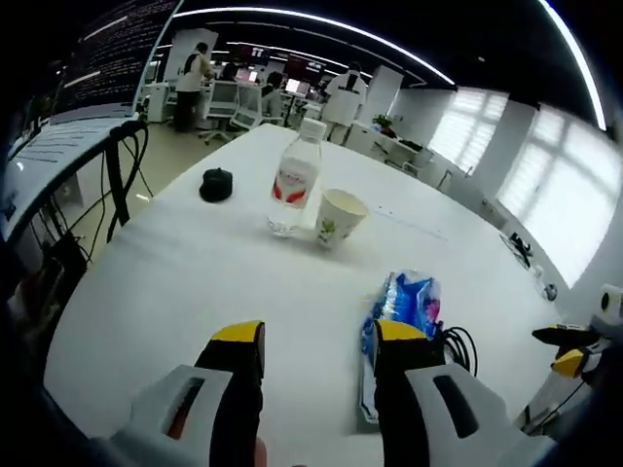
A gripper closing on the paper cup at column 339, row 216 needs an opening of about 86 millimetres.
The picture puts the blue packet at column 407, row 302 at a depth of 243 millimetres.
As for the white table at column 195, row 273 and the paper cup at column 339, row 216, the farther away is the paper cup.
